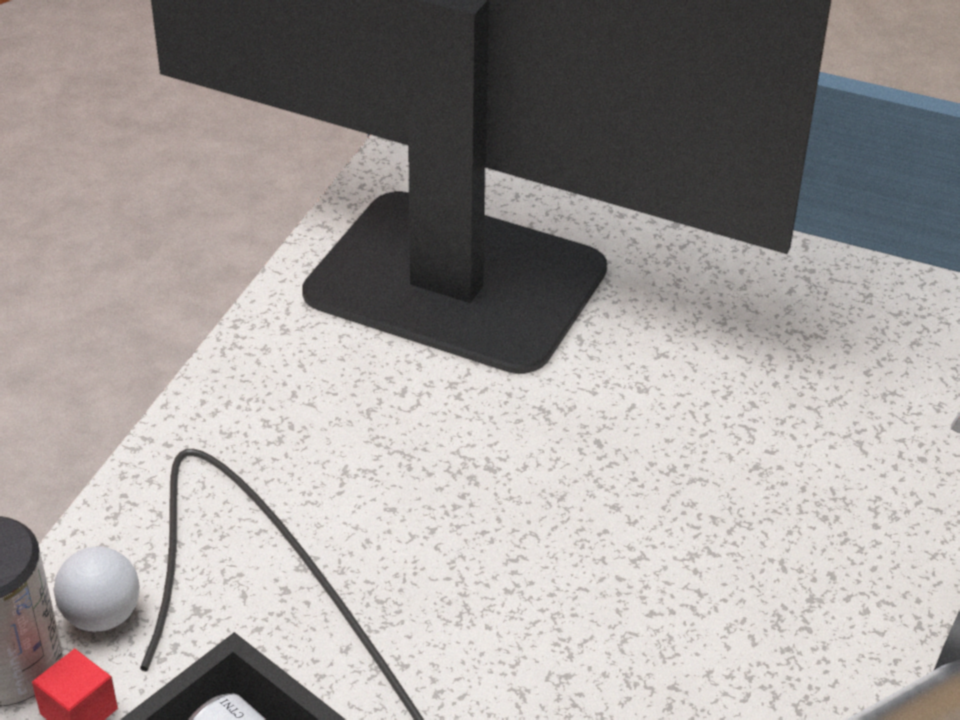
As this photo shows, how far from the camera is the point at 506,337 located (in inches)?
56.20

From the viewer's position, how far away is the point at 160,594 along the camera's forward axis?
4.056ft

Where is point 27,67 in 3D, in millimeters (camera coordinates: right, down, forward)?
(-837, -541, 3304)

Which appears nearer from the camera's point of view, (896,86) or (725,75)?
(725,75)

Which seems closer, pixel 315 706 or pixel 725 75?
pixel 315 706

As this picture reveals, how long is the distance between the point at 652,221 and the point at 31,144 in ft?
6.03

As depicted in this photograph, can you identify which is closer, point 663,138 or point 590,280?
point 663,138

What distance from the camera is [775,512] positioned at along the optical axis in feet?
4.27

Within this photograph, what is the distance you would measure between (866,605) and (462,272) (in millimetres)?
422

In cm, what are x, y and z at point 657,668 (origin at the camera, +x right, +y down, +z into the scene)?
(11.9, 20.6, 119.4)

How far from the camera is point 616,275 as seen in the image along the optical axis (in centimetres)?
150.4

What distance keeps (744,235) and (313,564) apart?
399 mm

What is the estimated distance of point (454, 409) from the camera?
1379 mm

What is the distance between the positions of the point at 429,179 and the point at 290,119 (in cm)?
184.4

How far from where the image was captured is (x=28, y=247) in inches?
114.47

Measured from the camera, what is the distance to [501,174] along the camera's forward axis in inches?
63.33

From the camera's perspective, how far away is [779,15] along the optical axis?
3.943 ft
